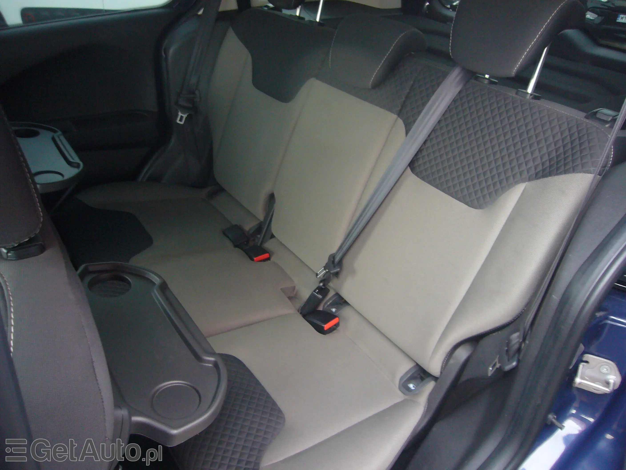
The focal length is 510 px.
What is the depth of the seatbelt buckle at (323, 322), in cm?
117.5
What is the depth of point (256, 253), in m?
1.385
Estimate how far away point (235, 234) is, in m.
1.430
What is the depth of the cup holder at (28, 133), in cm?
129.2
